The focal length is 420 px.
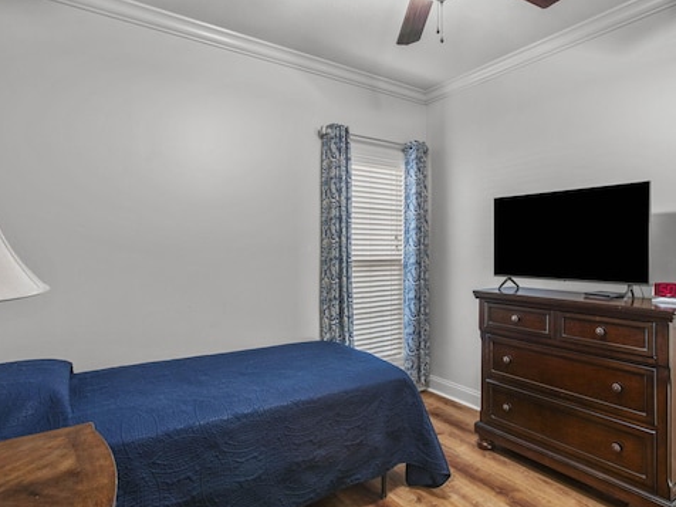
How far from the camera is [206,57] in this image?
297cm

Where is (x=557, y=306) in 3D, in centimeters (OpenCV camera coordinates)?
(127, 30, 234)

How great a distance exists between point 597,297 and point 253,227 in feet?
7.55

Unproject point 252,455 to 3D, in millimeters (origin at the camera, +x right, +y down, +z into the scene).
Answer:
(-368, 879, 1875)

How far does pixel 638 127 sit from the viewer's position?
248 cm

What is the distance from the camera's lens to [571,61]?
2831 mm

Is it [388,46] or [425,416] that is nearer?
[425,416]

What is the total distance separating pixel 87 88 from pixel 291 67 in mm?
1393

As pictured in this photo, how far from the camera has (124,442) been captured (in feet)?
5.42

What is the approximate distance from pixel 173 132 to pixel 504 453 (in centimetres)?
304

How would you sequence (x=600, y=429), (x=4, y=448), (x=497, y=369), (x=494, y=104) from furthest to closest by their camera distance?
(x=494, y=104) → (x=497, y=369) → (x=600, y=429) → (x=4, y=448)

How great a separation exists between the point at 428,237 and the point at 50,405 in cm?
301

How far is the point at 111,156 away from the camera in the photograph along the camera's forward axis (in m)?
2.68

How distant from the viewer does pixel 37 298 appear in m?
2.53

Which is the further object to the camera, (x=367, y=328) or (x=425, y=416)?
(x=367, y=328)

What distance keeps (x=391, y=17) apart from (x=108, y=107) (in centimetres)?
184

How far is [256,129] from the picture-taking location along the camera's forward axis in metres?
3.16

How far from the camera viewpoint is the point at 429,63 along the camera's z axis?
3367 mm

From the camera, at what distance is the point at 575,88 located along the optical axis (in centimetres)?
282

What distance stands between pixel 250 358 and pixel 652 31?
315 cm

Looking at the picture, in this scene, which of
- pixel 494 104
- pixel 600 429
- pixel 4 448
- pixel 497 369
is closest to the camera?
pixel 4 448

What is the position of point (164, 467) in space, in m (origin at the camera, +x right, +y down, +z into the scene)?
(-0.67, 0.83, 1.70)

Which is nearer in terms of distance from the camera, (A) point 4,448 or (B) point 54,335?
(A) point 4,448
